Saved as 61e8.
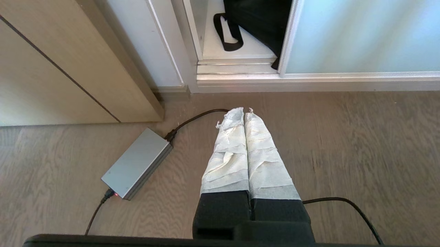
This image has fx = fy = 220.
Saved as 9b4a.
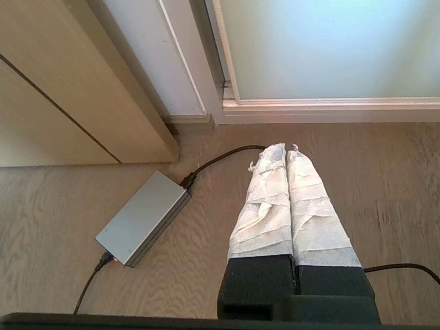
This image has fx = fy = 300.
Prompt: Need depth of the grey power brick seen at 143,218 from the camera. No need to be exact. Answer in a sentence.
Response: The image puts the grey power brick seen at 143,218 at a depth of 715 mm.

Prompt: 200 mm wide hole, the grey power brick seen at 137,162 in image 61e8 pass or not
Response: yes

